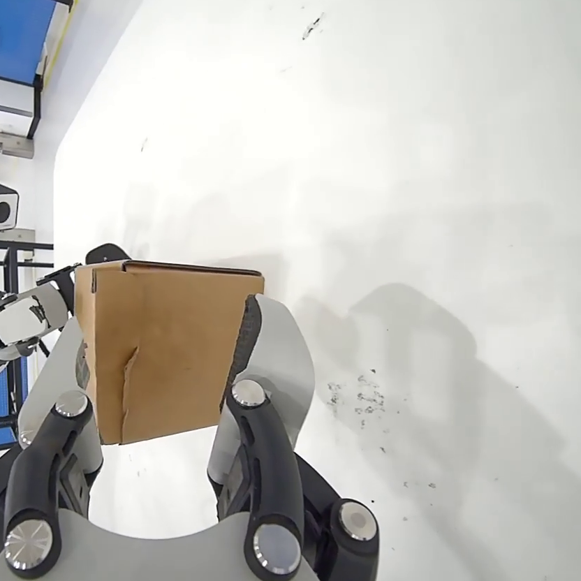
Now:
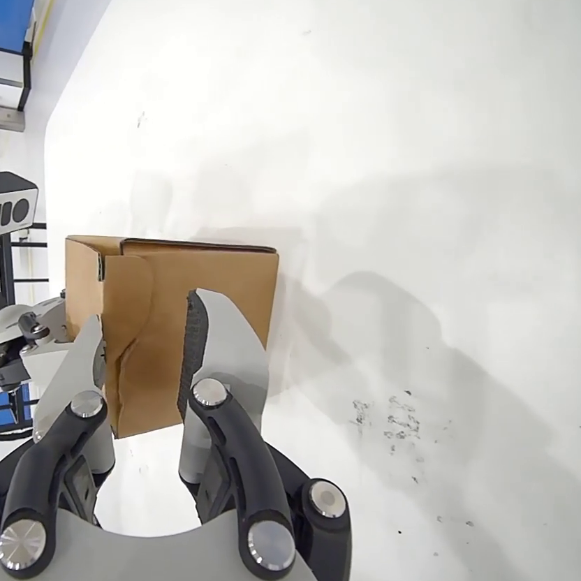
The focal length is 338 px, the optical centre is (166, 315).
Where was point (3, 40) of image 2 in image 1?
[15, 73]
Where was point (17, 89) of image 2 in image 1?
[27, 119]
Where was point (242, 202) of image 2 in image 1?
[232, 228]
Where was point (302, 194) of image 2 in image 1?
[282, 222]
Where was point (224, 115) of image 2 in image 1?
[217, 152]
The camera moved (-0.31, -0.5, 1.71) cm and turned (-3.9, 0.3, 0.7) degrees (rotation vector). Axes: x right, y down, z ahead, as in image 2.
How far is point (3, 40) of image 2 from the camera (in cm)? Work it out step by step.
Same point in image 1: (15, 73)
Lens distortion: too large to triangulate
Depth: about 290.0 cm
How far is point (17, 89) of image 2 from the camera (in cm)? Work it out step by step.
Same point in image 1: (27, 119)
Lens distortion: too large to triangulate
Depth: about 313.3 cm
